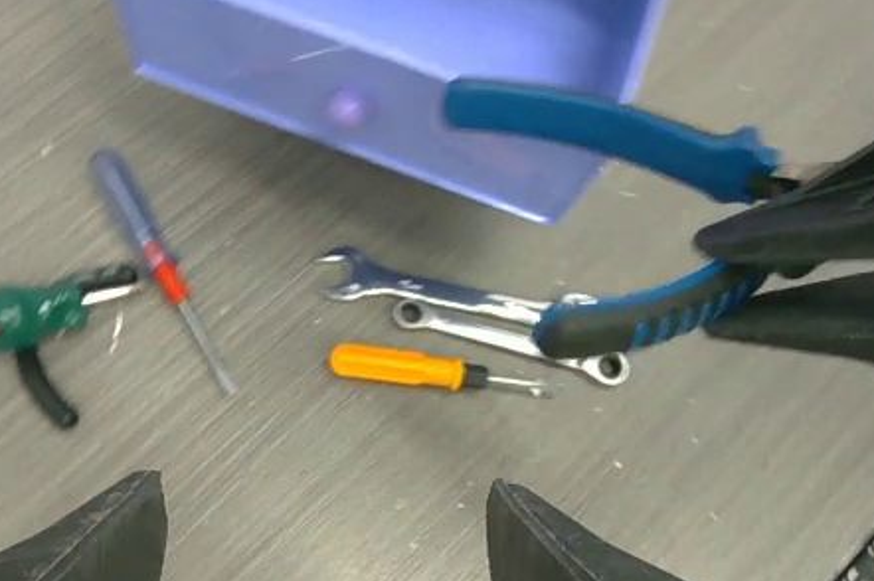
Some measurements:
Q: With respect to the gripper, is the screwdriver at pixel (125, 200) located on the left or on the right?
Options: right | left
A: left
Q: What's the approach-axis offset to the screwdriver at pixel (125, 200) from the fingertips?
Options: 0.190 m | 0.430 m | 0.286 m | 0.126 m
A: 0.286 m
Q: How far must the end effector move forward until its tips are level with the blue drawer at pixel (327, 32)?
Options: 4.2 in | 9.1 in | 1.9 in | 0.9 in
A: 9.1 in
